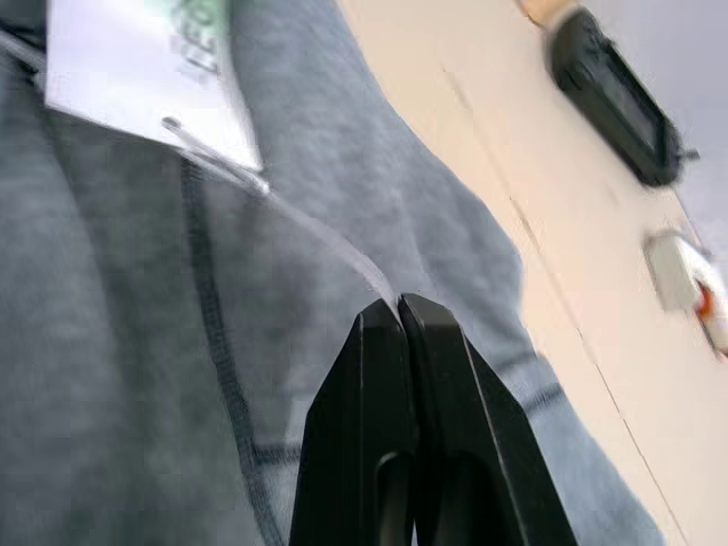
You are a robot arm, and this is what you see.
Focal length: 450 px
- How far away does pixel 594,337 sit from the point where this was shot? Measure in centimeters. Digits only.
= 28.9
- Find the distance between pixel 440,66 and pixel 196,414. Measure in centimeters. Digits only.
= 25.7
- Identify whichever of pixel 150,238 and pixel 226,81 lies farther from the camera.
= pixel 226,81
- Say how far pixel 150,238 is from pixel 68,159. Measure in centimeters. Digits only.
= 2.6
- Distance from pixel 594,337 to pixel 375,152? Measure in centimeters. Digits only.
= 20.3
